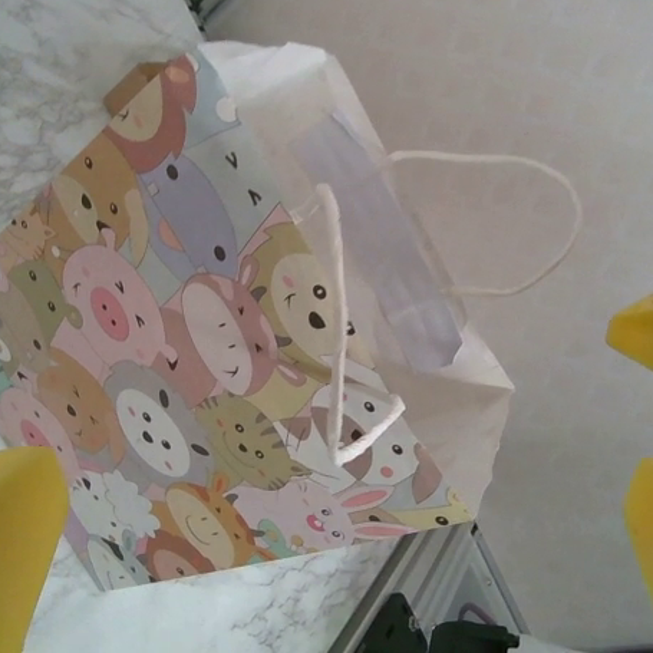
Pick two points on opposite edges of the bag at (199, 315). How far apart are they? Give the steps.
Actual span: about 20.5 cm
Opposite edges: (102, 134), (325, 548)
Span in the image = sqrt((325 - 102)^2 + (548 - 134)^2) = 470 px
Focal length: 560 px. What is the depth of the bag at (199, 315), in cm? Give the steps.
Depth = focal length * actual span / span in the image = 560 * 20.5 / 470 = 24.4 cm
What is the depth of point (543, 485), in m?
0.711
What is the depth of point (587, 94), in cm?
58.2
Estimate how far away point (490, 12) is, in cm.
60.6
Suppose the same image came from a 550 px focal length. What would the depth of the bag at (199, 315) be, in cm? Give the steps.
Depth = focal length * actual span / span in the image = 550 * 20.5 / 470 = 24.0 cm
